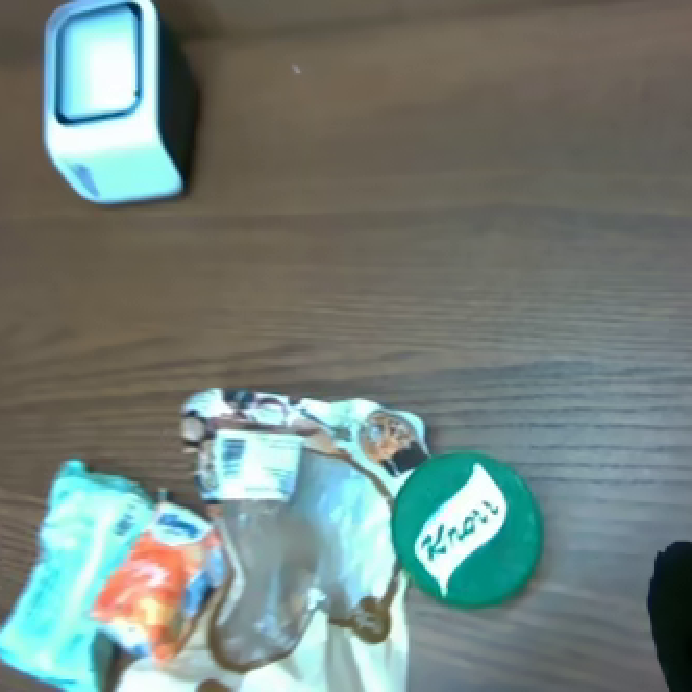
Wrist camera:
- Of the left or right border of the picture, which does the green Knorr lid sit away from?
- Left
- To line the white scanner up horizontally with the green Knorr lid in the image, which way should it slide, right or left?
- Right
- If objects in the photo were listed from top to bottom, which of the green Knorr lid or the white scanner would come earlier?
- The white scanner
